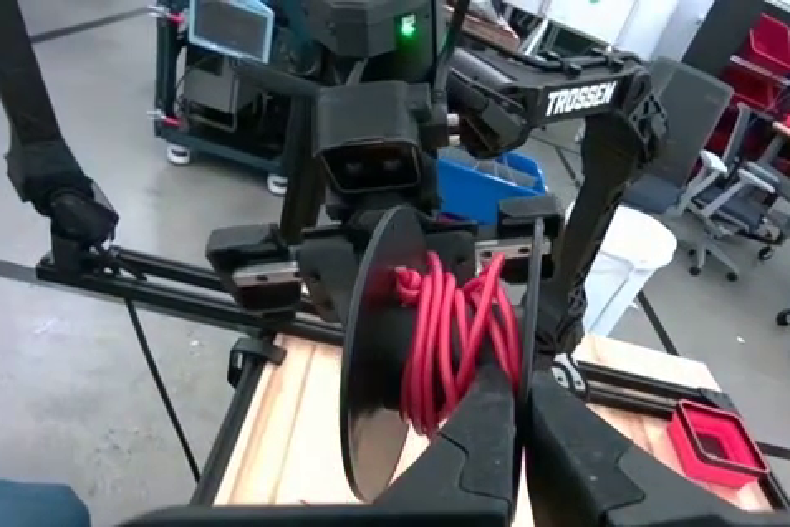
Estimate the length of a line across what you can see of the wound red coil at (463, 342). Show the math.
Physical size ≈ 2.4 cm
Opposite edges: (412, 344), (520, 340)
Size in the image = √((520 - 412)² + (344 - 340)²) = 108 px
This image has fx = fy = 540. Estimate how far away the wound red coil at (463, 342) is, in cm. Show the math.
Distance = focal length × physical size / size in the image = 540 × 2.4 / 108 = 12.0 cm
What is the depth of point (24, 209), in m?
1.822
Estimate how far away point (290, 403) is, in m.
0.614
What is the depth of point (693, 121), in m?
2.868
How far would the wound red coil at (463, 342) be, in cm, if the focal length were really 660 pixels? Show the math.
Distance = focal length × physical size / size in the image = 660 × 2.4 / 108 = 14.7 cm
